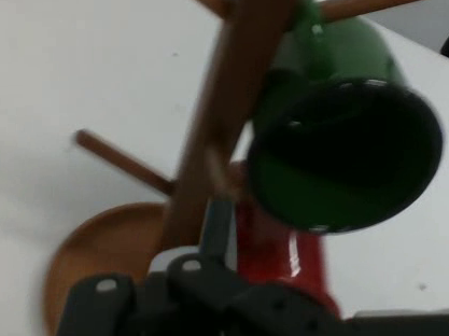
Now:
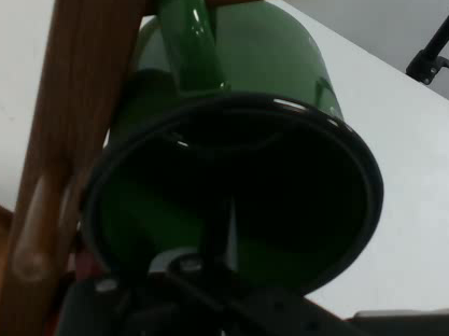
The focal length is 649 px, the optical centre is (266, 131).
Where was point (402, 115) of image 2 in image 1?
[442, 91]
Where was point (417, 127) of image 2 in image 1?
out of view
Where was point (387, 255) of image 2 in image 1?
[439, 207]
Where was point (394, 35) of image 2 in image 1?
[425, 18]
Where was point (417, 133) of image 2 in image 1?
out of view
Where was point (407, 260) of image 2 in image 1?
out of view
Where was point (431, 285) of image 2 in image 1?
out of view
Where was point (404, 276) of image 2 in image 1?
out of view
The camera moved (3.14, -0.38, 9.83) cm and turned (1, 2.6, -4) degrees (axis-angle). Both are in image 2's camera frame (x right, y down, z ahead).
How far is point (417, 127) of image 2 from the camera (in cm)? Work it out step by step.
In image 1: out of view, so can't triangulate
Estimated depth ~ 56.4 cm
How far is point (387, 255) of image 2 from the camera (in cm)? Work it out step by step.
In image 1: (439, 207)
Lens distortion: small
Without the rotation = (439, 207) rotated by (-1, -2.6, 4) degrees = (402, 228)
Shift in y = 228 - 255 = -27 px
Pixels from centre = 228 - 131 = 97 px
Depth = (focal length * move down - pixels from centre * move ahead) / shift = (649 * (-0.38) - 97 * 9.83) / (-27) = (-246.62 - 953.51) / (-27) = -1200.13 / (-27) = 44.4 cm
